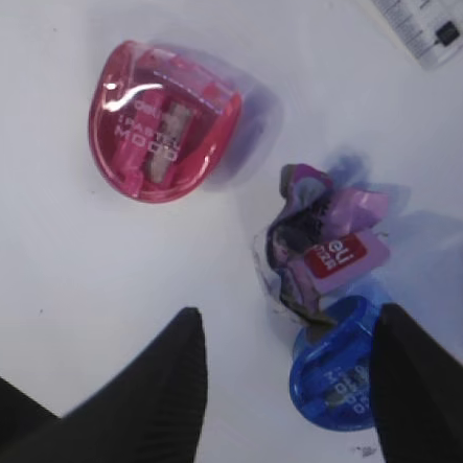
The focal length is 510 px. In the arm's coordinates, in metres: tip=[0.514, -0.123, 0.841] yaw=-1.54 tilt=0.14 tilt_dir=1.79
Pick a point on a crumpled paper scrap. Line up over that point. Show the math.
Crumpled paper scrap: at (314, 250)
Going straight down, the gripper lands at: (289, 294)
Gap right in the image ≈ 0.005 m
Gap up in the image ≈ 0.008 m
Image right, in the arm's axes = (cos(yaw), sin(yaw)) = (cos(-1.54), sin(-1.54)) = (0.031, -1.000)
Image up, in the arm's axes = (-sin(yaw), cos(yaw)) = (1.000, 0.031)
Move = gap right × image right + gap up × image up = 0.005 × (0.031, -1.000) + 0.008 × (1.000, 0.031) = (0.008, -0.005) m
New position = tip + move = (0.514, -0.123) + (0.008, -0.005) = (0.522, -0.128) m
Distance to move = √(0.008² + (-0.005)²) = 0.009 m
Already lined up (within 0.02 m)? 0.009 < 0.02, so yes
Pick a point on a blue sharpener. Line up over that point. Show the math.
Blue sharpener: at (338, 367)
Going straight down, the gripper lands at: (289, 294)
Gap right in the image ≈ 0.013 m
Gap up in the image ≈ -0.034 m
Image right, in the arm's axes = (cos(yaw), sin(yaw)) = (cos(-1.54), sin(-1.54)) = (0.031, -1.000)
Image up, in the arm's axes = (-sin(yaw), cos(yaw)) = (1.000, 0.031)
Move = gap right × image right + gap up × image up = 0.013 × (0.031, -1.000) + (-0.034) × (1.000, 0.031) = (-0.034, -0.014) m
New position = tip + move = (0.514, -0.123) + (-0.034, -0.014) = (0.480, -0.137) m
Distance to move = √((-0.034)² + (-0.014)²) = 0.037 m
Already lined up (within 0.02 m)? 0.037 ≥ 0.02, so no
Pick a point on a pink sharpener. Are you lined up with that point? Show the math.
Pink sharpener: at (162, 123)
Going straight down, the gripper lands at: (289, 294)
Gap right in the image ≈ -0.037 m
Gap up in the image ≈ 0.036 m
Image right, in the arm's axes = (cos(yaw), sin(yaw)) = (cos(-1.54), sin(-1.54)) = (0.031, -1.000)
Image up, in the arm's axes = (-sin(yaw), cos(yaw)) = (1.000, 0.031)
Move = gap right × image right + gap up × image up = -0.037 × (0.031, -1.000) + 0.036 × (1.000, 0.031) = (0.035, 0.038) m
New position = tip + move = (0.514, -0.123) + (0.035, 0.038) = (0.549, -0.085) m
Distance to move = √(0.035² + 0.038²) = 0.052 m
Lined up (within 0.02 m)? 0.052 ≥ 0.02, so no
